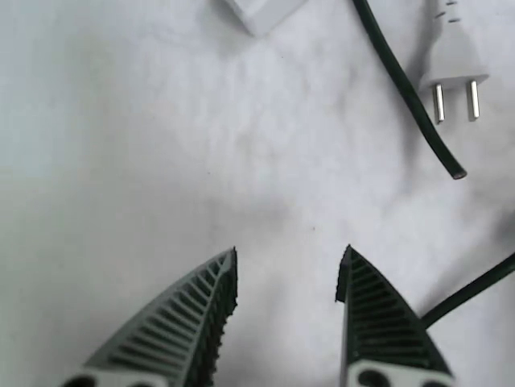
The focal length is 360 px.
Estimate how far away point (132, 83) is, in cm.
16.4
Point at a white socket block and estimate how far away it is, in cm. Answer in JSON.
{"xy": [260, 15], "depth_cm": 14.3}
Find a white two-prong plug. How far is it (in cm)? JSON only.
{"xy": [455, 66], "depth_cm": 13.3}
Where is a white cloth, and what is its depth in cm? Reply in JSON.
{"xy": [169, 137], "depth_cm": 16.2}
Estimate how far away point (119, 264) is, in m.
0.168
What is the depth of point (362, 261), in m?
0.115
